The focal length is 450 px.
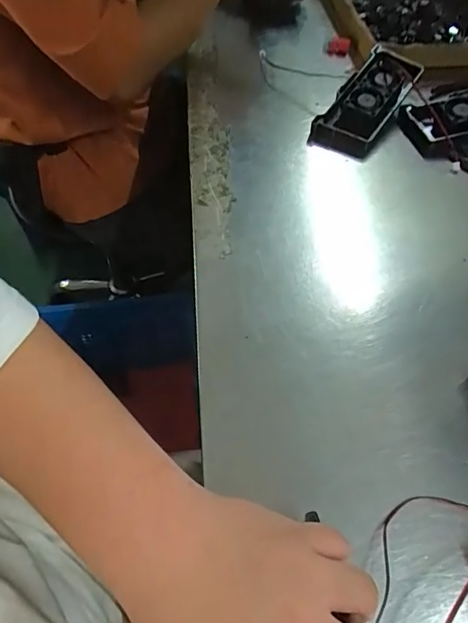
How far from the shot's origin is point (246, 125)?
52.1 centimetres

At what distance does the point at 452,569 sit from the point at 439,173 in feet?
1.270

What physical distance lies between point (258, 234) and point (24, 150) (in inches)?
18.21

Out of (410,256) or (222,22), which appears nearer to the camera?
(410,256)

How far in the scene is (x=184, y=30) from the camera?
0.566 metres

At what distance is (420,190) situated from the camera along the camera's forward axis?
46.9cm

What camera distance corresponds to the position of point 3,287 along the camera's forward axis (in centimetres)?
30.1

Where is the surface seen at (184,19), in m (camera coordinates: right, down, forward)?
(-0.060, -0.358, 0.551)

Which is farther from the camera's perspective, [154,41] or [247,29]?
[247,29]

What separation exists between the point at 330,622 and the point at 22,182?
800 millimetres

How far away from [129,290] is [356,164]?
0.823 m

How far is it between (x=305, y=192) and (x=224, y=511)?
0.325 meters

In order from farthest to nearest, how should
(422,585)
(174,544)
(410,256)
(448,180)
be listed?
(448,180)
(410,256)
(422,585)
(174,544)

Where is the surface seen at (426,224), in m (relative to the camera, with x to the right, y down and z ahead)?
(0.188, -0.085, 0.441)

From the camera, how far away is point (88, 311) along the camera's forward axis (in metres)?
0.961

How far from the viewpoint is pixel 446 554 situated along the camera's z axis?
0.280 metres

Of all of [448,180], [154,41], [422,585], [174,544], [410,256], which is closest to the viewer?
[174,544]

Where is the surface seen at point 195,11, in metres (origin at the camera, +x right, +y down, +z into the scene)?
(-0.047, -0.368, 0.551)

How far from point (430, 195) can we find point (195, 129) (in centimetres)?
26.6

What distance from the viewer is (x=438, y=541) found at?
0.284 meters

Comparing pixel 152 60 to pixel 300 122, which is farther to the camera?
pixel 152 60

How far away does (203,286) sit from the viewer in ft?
1.291

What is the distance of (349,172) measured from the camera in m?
0.475
